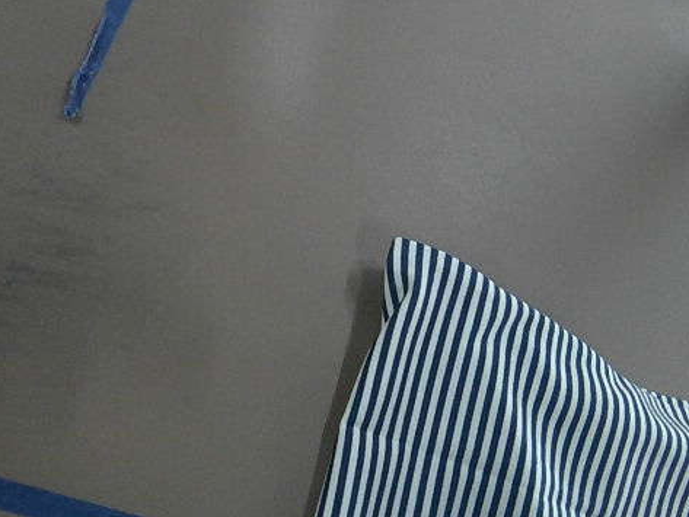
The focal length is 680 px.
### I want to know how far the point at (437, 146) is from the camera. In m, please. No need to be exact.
0.35 meters

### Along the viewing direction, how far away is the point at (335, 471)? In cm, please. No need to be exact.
27 centimeters

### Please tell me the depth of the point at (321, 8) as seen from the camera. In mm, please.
350 millimeters

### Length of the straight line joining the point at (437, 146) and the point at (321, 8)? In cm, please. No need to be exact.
9 centimeters

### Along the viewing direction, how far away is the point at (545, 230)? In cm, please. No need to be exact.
35 centimeters

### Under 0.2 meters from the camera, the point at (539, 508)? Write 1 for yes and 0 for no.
0

